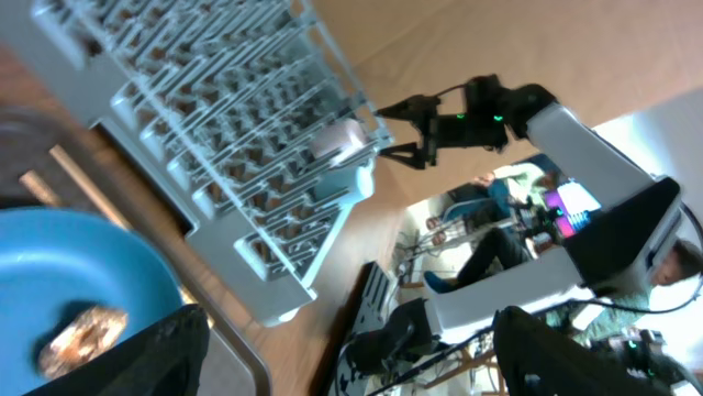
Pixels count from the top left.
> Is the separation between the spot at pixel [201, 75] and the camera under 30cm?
No.
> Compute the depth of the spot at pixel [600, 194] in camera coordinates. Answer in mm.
Roughly 427mm.
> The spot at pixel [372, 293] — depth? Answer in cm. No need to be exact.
About 67cm from the camera.
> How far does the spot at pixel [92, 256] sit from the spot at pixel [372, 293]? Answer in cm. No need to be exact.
roughly 46cm
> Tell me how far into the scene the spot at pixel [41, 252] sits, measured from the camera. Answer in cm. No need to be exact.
Approximately 29cm.
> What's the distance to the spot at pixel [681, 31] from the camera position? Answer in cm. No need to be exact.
The spot at pixel [681, 31] sits about 67cm away.
